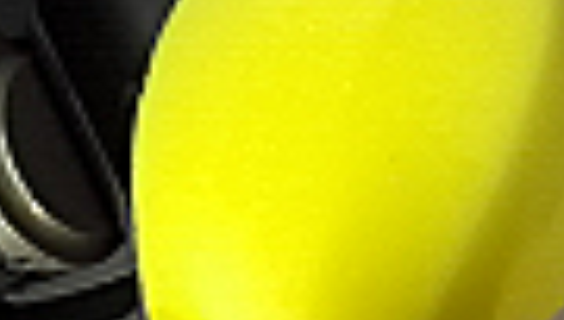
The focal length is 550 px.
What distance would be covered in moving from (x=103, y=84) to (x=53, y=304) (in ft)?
0.572

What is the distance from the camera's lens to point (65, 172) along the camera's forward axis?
0.879 feet

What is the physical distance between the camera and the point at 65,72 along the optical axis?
272 mm

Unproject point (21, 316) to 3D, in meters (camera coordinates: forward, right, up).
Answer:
(0.371, -0.183, -0.110)

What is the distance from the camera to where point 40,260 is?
256 mm

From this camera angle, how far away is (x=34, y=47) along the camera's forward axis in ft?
0.898

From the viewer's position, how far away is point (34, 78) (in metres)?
0.270

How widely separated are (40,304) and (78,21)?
206 mm

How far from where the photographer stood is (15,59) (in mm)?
265

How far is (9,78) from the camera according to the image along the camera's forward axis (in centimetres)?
25.6

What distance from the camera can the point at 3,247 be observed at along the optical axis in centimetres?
24.8

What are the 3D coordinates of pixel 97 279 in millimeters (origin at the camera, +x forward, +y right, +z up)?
(358, -124, -80)

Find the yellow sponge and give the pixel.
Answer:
(391, 147)
